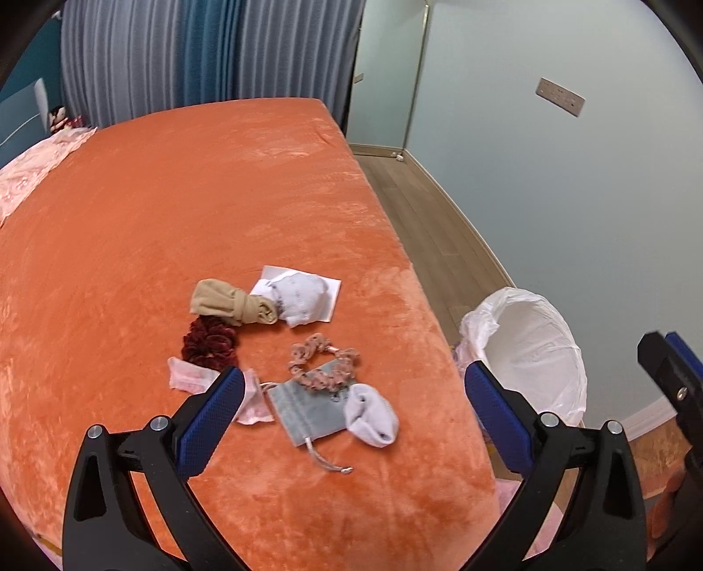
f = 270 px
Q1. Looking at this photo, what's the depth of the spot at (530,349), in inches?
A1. 17.3 in

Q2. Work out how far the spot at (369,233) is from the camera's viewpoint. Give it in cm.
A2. 48.0 cm

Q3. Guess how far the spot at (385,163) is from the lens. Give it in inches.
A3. 73.7 in

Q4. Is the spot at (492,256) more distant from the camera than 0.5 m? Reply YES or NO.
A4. YES

